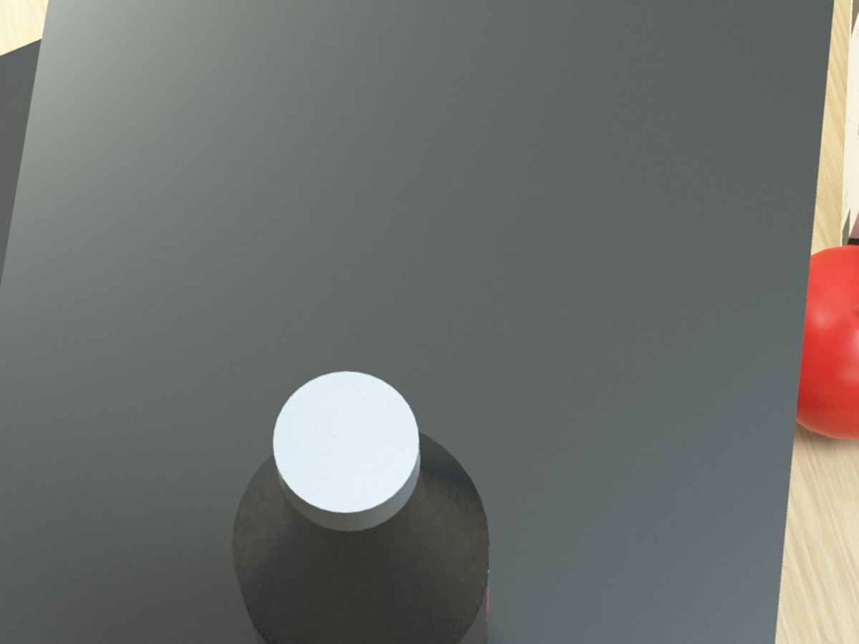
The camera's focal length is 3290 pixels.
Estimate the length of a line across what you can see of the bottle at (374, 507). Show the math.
Real span ~ 5.7 cm
Edges: (238, 507), (483, 507)
Apparent span = 483 - 238 = 245 px
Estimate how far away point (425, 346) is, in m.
0.924
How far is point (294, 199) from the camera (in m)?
0.937
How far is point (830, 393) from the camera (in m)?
1.316
